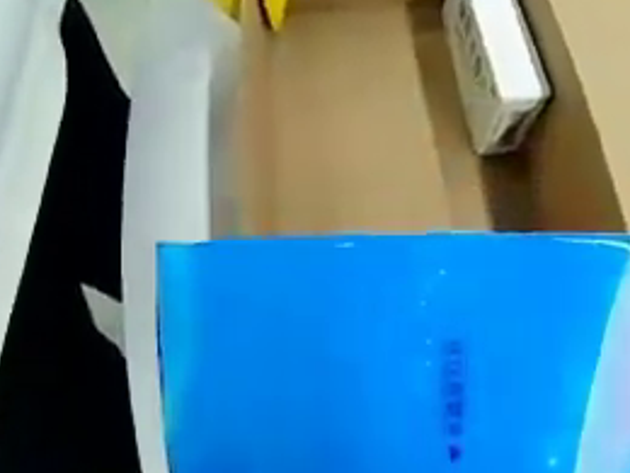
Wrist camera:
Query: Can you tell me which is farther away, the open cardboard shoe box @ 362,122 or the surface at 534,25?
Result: The open cardboard shoe box @ 362,122.
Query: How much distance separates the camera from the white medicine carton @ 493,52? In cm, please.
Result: ~24.2 centimetres.
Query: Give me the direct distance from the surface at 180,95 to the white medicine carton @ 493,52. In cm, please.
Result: ~19.8 centimetres.
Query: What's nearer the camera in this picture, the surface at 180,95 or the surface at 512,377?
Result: The surface at 512,377.
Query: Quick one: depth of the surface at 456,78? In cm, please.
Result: ~31.1 centimetres.
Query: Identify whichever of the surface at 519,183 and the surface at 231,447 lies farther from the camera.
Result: The surface at 519,183.
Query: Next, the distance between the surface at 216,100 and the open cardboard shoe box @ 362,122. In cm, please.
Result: ~9.7 centimetres.
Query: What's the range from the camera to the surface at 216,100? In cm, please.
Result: ~32.3 centimetres.
